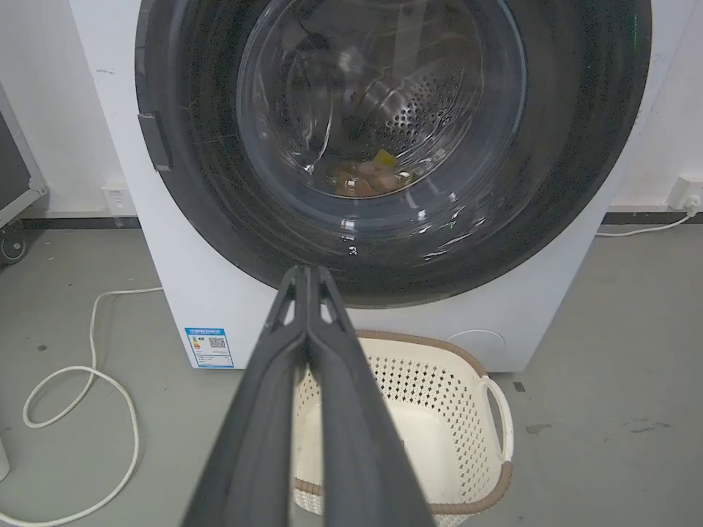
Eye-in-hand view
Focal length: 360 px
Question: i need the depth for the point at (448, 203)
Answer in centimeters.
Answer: 45.6

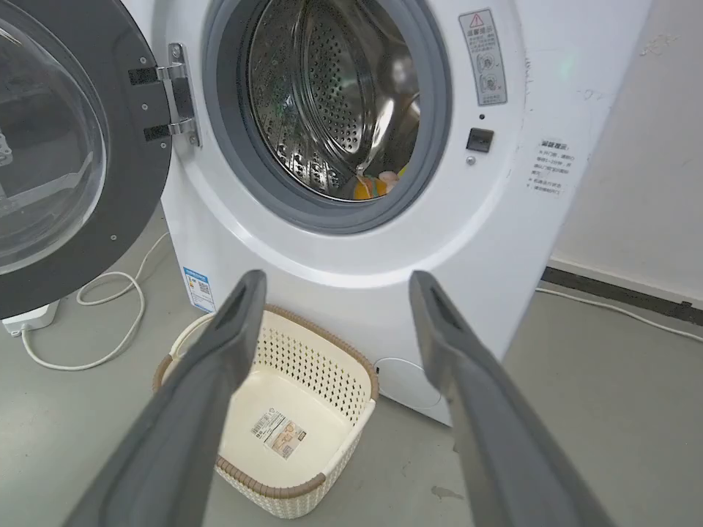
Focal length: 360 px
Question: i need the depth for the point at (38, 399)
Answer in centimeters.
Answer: 61.2

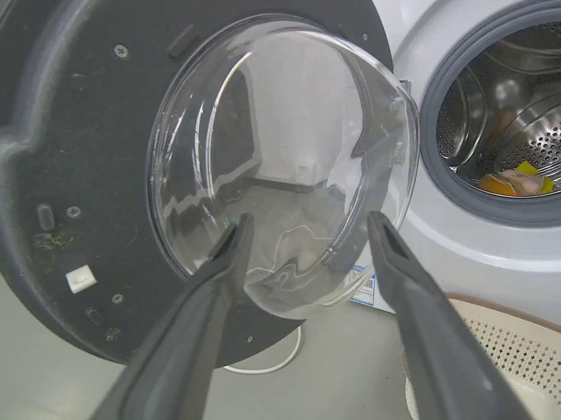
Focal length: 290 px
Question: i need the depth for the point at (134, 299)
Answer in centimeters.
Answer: 24.0

